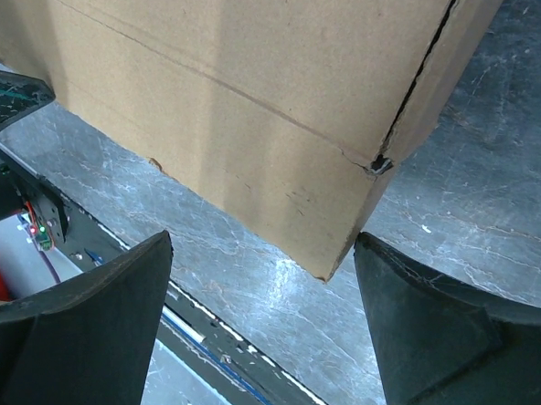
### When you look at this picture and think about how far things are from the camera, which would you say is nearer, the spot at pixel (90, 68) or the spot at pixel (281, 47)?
Out of the spot at pixel (90, 68) and the spot at pixel (281, 47), closest to the camera is the spot at pixel (281, 47).

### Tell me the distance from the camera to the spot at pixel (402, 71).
The photo places the spot at pixel (402, 71) at a depth of 8.7 cm.

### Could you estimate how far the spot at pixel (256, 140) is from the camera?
Measured from the camera, the spot at pixel (256, 140) is 12.6 cm away.

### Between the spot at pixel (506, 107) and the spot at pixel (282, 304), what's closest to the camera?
Out of the spot at pixel (506, 107) and the spot at pixel (282, 304), closest to the camera is the spot at pixel (506, 107).

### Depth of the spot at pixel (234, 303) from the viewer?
The spot at pixel (234, 303) has a depth from the camera of 30.0 cm.

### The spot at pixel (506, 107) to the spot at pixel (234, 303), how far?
The actual distance between the spot at pixel (506, 107) and the spot at pixel (234, 303) is close to 23.7 cm.

